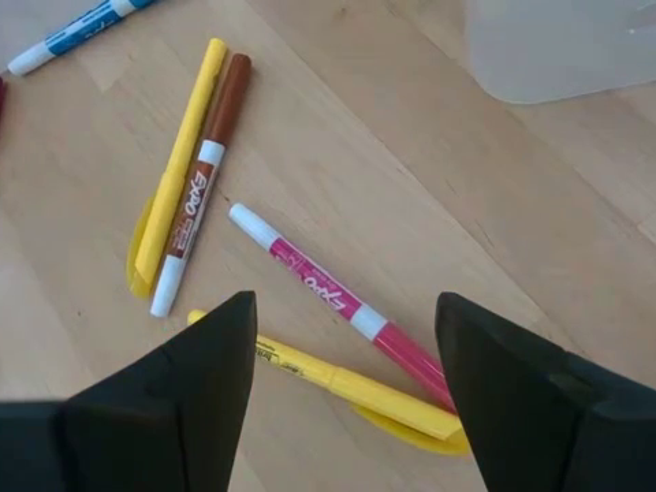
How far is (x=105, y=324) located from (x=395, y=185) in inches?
6.43

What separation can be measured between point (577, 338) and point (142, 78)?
0.247 meters

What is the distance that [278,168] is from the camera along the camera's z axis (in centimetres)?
21.4

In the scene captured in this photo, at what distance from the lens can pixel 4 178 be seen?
256mm

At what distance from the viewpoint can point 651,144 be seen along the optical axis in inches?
6.97

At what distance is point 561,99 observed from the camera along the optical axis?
18.7 cm

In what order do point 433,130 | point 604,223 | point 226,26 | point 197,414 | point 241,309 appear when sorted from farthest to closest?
point 226,26 > point 433,130 > point 604,223 > point 241,309 > point 197,414

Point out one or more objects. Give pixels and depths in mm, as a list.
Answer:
- pink marker [336,304]: 191 mm

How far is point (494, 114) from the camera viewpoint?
0.193m

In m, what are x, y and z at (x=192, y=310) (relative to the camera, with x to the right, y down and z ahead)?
(-0.067, 0.032, 0.214)

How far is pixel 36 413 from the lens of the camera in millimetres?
33

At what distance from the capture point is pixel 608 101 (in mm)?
183

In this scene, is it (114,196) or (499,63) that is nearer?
(499,63)

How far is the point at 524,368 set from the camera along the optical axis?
0.237 ft

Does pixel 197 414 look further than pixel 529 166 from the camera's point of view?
No

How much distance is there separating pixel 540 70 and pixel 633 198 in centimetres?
6.5

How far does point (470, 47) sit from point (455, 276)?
0.103 m

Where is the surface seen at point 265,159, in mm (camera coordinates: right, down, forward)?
(-31, -43, 216)
